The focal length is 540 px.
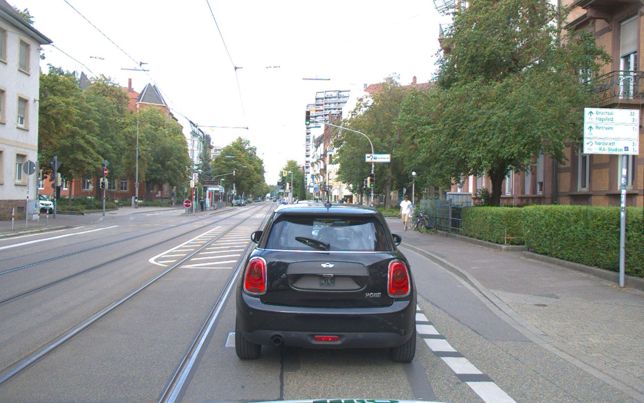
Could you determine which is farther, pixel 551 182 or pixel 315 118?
pixel 315 118

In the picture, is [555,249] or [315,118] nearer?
[555,249]

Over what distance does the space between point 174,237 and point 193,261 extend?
8503 mm

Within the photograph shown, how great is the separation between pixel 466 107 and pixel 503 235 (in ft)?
14.1

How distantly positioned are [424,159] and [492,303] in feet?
37.8

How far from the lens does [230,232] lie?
25.0 m

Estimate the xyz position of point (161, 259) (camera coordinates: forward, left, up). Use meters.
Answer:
(13.41, 4.10, -1.45)

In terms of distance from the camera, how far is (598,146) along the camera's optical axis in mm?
9481

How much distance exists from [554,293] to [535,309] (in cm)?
159

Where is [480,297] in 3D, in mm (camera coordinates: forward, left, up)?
(8730, -2466, -1525)

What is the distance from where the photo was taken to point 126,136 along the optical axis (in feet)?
230

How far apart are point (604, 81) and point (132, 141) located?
60898mm

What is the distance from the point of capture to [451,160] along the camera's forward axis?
59.7 ft

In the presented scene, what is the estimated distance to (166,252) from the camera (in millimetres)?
15164

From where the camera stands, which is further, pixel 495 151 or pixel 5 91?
pixel 5 91

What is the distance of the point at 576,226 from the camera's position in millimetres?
11393

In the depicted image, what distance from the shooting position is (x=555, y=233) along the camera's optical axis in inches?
486

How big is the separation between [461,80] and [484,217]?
5.01 m

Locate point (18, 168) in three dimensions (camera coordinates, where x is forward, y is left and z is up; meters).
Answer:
(30.35, 17.27, 1.59)

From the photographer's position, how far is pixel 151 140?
78.3 m

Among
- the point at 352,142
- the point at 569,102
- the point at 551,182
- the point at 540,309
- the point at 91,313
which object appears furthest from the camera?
the point at 352,142

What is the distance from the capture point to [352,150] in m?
51.7

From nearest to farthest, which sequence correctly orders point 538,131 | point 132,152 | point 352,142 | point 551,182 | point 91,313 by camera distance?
1. point 91,313
2. point 538,131
3. point 551,182
4. point 352,142
5. point 132,152
